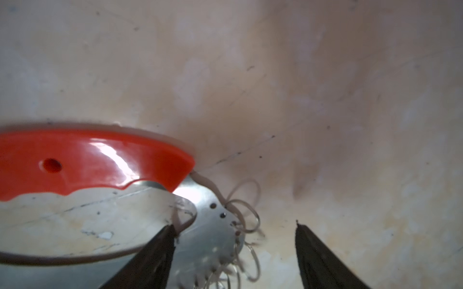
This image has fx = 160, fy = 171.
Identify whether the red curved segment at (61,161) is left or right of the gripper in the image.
Left

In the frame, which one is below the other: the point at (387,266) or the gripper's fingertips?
The point at (387,266)

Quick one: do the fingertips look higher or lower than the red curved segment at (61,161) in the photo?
Lower

